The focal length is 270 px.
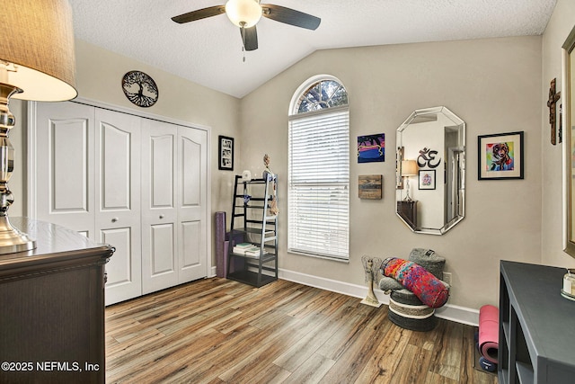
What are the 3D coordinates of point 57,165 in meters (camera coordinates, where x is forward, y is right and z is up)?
(2.43, -2.06, 0.24)

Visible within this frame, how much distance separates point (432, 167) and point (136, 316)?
3171mm

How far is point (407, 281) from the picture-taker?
92.5 inches

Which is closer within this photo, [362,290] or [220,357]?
[220,357]

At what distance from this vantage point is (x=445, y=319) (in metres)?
2.56

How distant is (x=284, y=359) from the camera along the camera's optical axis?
195 cm

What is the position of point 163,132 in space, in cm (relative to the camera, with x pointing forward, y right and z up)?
(319, -146, 70)

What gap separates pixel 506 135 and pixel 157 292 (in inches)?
151

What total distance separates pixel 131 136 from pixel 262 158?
162 cm

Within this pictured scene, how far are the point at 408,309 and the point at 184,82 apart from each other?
349cm

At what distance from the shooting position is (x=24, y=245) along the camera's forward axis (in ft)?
2.32

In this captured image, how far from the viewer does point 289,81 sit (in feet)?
11.9

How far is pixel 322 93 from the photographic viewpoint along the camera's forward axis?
11.3 ft

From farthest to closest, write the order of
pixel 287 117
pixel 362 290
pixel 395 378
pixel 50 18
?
pixel 287 117 → pixel 362 290 → pixel 395 378 → pixel 50 18

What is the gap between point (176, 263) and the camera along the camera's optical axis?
333 centimetres

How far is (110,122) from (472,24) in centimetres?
341

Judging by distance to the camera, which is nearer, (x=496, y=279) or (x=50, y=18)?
(x=50, y=18)

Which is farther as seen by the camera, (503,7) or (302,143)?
(302,143)

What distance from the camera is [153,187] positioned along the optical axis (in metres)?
3.12

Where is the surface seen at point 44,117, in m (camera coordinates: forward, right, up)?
(2.35, -2.10, 0.65)

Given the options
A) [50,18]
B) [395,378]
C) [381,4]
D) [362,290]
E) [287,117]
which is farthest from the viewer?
[287,117]

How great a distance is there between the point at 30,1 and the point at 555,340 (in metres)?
1.64

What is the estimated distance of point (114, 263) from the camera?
2.78 meters
